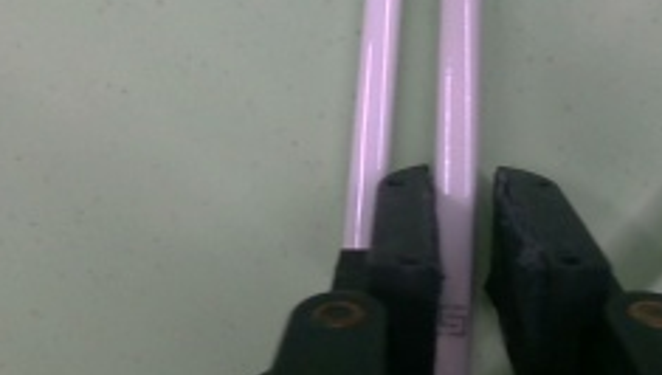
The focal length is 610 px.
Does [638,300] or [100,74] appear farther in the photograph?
[100,74]

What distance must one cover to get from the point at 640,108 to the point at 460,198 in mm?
41

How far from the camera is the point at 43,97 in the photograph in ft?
0.389

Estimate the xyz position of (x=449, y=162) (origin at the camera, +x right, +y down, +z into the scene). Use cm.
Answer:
(1.9, -0.4, 9.3)

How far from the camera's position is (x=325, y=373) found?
0.061 metres

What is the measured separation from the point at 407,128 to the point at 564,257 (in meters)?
0.042

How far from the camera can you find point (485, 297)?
0.309ft

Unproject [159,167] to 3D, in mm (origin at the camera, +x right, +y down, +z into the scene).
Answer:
(-31, -4, 116)

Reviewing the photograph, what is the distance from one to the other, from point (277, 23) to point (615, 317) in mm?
76

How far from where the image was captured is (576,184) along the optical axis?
10.6 cm

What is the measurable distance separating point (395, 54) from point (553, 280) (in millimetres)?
55

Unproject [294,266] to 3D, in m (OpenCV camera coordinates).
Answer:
(-0.006, 0.014, 0.114)

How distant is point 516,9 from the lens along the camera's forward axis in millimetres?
106

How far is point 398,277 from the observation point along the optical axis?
72 millimetres

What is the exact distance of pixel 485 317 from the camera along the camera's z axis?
9.4 cm

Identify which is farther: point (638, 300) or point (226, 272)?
point (226, 272)

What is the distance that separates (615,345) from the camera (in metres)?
0.062

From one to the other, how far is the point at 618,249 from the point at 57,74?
0.350ft

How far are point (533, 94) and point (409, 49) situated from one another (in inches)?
0.94

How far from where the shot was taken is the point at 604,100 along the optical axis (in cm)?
10.5
